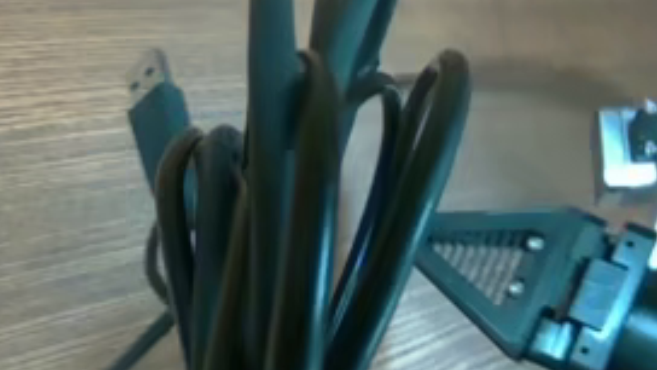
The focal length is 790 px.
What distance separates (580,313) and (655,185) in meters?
0.078

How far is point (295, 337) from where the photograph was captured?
7.7cm

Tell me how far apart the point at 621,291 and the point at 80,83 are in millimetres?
242

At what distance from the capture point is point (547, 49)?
1.896 ft

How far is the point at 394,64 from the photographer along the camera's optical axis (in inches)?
18.70

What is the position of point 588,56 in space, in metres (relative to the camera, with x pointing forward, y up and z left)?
(0.607, 0.095, -0.191)

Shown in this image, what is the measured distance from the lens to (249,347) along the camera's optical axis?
3.15 inches

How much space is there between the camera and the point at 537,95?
55.9 centimetres

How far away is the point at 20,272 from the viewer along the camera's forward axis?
310mm

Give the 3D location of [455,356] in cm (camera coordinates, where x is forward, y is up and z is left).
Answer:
(46.0, -9.9, -7.2)

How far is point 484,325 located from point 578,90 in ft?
1.005

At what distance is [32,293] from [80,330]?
2.6 centimetres

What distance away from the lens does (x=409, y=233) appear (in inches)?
3.50

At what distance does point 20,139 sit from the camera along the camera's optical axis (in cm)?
32.1

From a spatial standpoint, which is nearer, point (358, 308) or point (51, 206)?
point (358, 308)

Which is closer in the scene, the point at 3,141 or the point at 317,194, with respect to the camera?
the point at 317,194

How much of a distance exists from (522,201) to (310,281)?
466 mm

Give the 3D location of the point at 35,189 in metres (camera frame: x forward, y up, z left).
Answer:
(0.320, -0.002, 0.124)

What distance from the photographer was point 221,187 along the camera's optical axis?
3.77 inches

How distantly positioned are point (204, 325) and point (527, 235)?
273 mm
